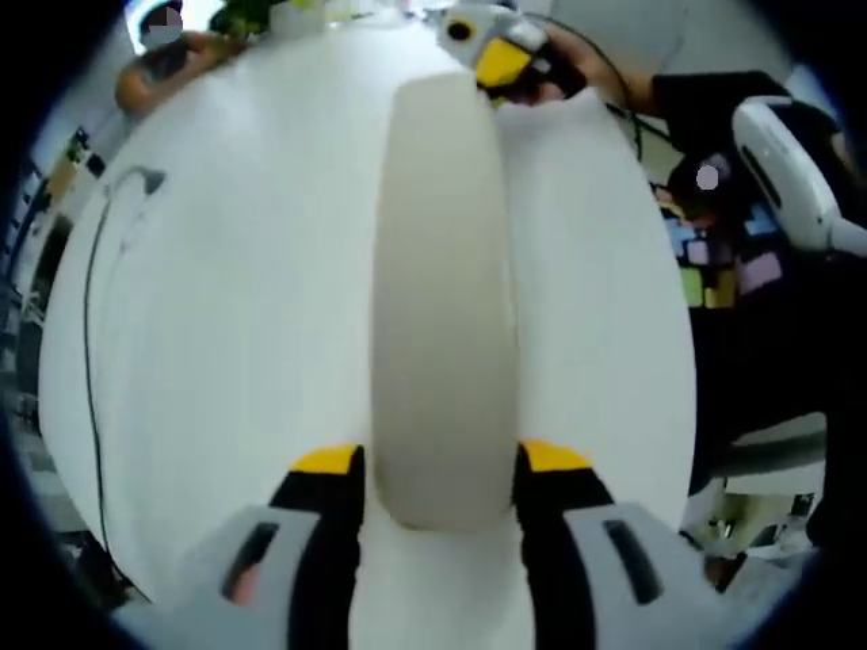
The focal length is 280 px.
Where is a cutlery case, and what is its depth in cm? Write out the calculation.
Location: (445, 291)
Opposite edges: (371, 301), (511, 301)
Span in pixels = 511 - 371 = 140 px
Actual span ~ 5.6 cm
Distance from the camera = focal length * actual span / span in pixels = 280 * 5.6 / 140 = 11.2 cm
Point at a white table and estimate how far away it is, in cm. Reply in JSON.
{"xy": [230, 339], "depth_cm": 14.3}
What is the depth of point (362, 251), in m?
0.165
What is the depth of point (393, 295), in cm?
11.3
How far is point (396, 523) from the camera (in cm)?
12.1
